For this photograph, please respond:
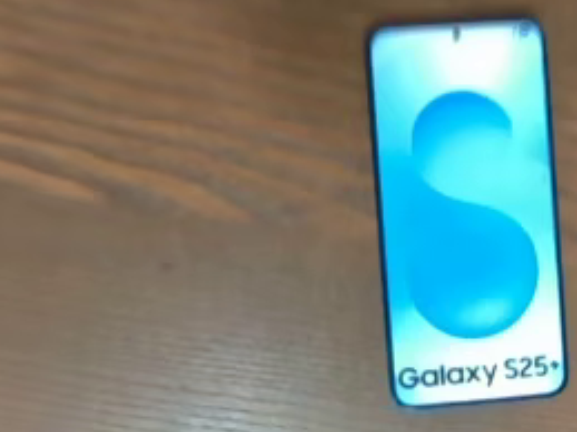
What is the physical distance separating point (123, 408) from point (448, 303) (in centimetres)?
14.2

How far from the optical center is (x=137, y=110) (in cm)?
31.0

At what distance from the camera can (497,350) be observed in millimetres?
294

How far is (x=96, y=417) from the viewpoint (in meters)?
0.309

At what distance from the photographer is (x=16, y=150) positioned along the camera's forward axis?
31.2cm

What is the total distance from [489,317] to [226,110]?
140 millimetres

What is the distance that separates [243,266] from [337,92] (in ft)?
0.272

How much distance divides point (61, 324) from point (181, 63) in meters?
0.118

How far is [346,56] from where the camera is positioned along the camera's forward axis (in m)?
0.307

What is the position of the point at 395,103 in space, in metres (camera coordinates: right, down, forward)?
(0.045, -0.046, 0.297)

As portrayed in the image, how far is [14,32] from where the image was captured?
313 mm

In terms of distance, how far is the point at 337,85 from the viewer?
0.307 m

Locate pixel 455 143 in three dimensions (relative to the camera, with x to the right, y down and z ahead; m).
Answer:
(0.070, -0.030, 0.296)

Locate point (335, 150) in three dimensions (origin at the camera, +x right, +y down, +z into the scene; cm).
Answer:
(2.1, -2.8, 30.7)

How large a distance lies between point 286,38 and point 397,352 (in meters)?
0.139

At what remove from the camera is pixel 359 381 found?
305 millimetres

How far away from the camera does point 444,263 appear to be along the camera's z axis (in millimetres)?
295
